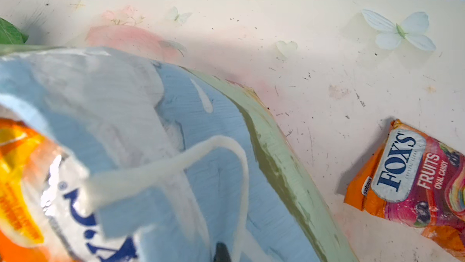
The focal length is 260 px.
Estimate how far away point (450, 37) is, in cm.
42.2
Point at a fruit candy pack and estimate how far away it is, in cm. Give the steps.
Position in the image: (419, 185)
Opposite edges: (424, 235), (464, 155)
Span in the image = √((464 − 424)² + (235 − 155)²) = 89 px
True span ≈ 9.3 cm
Depth = focal length × true span ÷ span in the image = 260 × 9.3 ÷ 89 = 27.2 cm
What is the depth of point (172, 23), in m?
0.465
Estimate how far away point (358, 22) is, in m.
0.445
